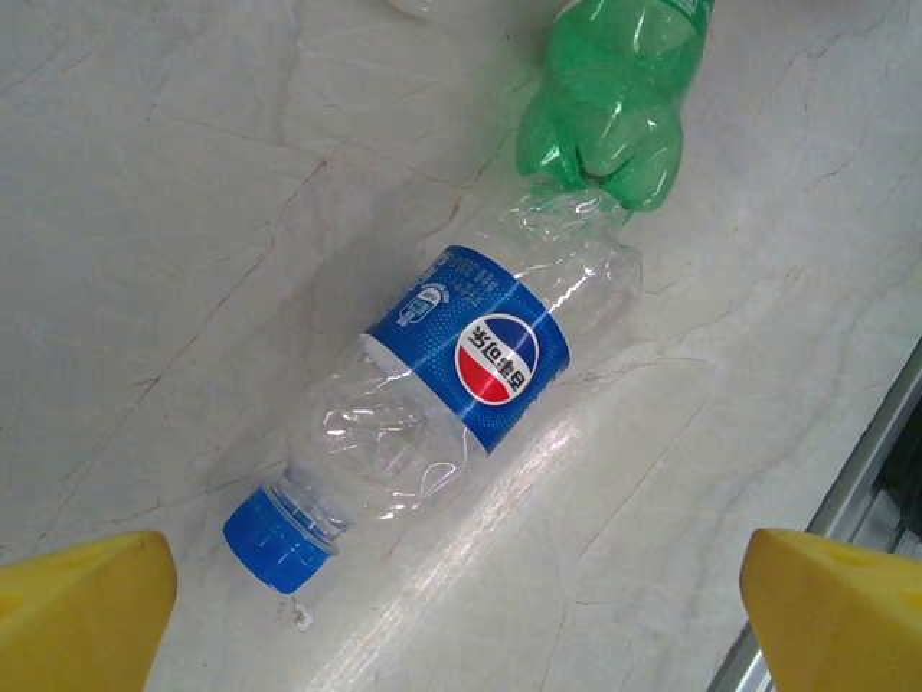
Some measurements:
Q1. Give a pixel on the green bottle, and its distance along the optical axis in cm. (Use "can't see it" if it's out of view.)
A1. (620,87), 19.6 centimetres

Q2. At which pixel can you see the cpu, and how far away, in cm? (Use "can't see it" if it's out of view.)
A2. can't see it

